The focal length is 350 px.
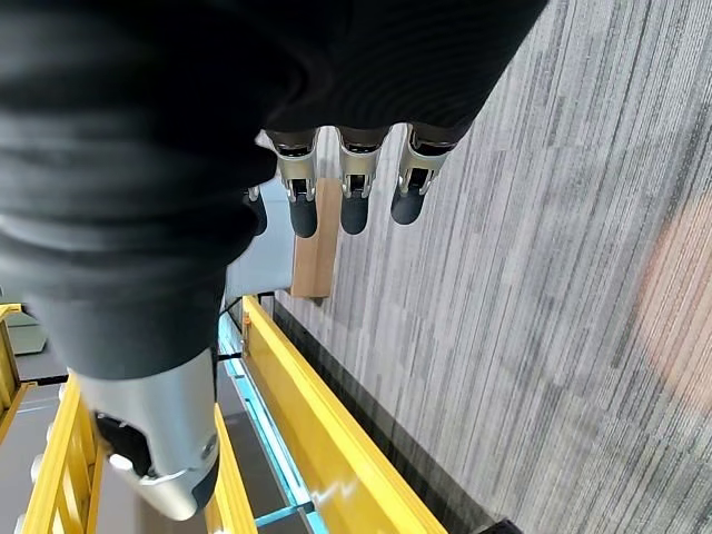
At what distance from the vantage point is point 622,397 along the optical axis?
1.582 ft

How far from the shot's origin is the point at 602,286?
49.2 centimetres

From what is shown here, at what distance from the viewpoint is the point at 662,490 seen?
448 millimetres

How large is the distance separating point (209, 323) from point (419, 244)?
77.1 centimetres

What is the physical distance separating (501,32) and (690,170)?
1.664ft

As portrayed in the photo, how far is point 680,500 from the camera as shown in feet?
1.415

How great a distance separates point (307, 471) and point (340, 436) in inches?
18.80

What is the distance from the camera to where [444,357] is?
773 mm

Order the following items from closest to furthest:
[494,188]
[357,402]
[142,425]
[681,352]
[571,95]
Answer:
[142,425]
[681,352]
[571,95]
[494,188]
[357,402]

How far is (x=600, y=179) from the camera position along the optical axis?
1.571 feet

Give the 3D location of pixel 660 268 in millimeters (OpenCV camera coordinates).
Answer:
(396, -19, 432)

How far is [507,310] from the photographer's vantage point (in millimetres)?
623

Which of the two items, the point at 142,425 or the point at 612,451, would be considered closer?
the point at 142,425

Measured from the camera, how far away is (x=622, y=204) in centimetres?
46.0

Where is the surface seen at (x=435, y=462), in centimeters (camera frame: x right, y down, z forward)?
(22.9, 42.5, 83.9)

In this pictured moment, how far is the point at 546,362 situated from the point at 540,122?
1.233 ft

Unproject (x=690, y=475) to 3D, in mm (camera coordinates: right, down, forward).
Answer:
(430, 235, 421)

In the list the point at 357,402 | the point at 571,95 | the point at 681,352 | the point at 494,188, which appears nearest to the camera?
the point at 681,352

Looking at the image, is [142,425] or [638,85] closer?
[142,425]

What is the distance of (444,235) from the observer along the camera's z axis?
73.5 centimetres

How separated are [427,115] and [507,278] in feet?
1.982

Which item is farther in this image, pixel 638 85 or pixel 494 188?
pixel 494 188

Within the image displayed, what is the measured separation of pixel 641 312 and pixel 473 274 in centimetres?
26.8
